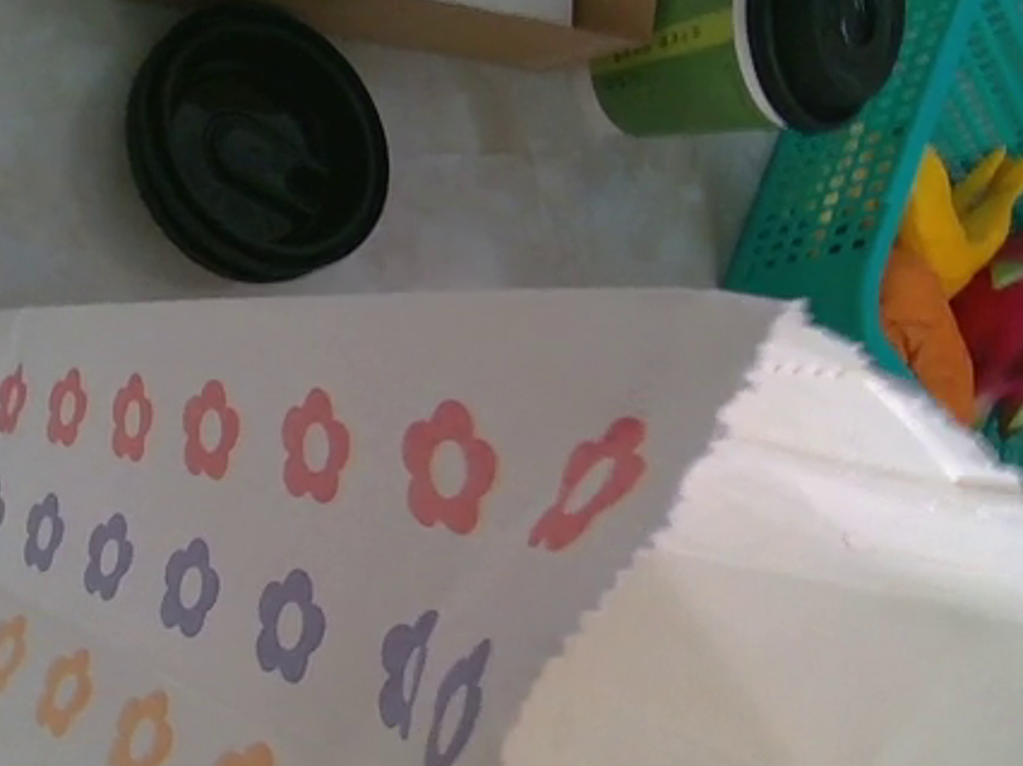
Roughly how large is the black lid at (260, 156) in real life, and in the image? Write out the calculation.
Real size ≈ 8.8 cm
Endpoints: (198, 13), (311, 271)
Size in the image = sqrt((311 - 198)^2 + (271 - 13)^2) = 282 px
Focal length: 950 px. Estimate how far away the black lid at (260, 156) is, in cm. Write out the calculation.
Distance = focal length * real size / size in the image = 950 * 8.8 / 282 = 29.6 cm
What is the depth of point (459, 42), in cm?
37.4
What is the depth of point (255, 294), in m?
0.357
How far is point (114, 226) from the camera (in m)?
0.320
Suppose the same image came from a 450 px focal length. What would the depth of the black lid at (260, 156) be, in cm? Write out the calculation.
Distance = focal length * real size / size in the image = 450 * 8.8 / 282 = 14.0 cm
